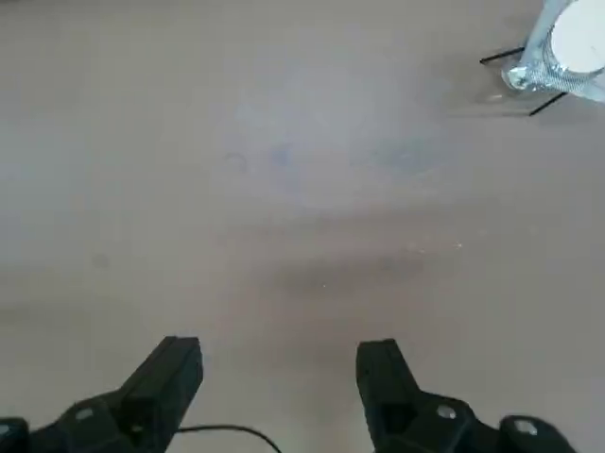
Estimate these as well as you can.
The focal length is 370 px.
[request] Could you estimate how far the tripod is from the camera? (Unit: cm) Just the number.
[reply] 42.7
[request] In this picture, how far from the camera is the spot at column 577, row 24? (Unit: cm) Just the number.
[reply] 42.4
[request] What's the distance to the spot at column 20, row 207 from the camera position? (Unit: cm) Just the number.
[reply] 63.2
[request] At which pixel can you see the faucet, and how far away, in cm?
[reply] not in this picture
